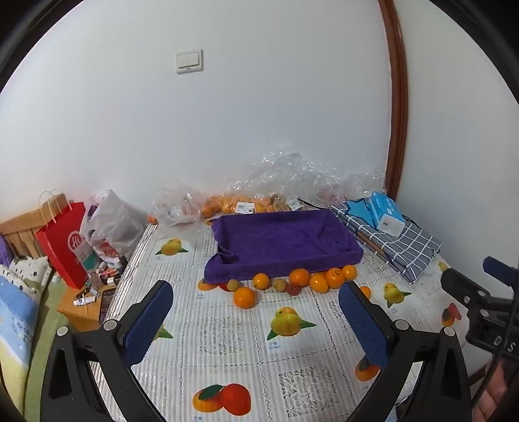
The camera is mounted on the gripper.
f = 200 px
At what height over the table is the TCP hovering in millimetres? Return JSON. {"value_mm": 211}
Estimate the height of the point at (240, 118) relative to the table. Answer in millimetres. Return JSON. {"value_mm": 294}
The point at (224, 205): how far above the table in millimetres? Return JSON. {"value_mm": 24}
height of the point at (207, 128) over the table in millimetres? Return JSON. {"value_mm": 268}
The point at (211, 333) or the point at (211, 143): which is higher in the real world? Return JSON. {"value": "point at (211, 143)"}
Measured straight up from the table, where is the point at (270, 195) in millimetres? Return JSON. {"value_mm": 41}
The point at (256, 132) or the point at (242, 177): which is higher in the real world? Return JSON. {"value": "point at (256, 132)"}
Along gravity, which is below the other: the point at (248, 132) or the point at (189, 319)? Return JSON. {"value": "point at (189, 319)"}
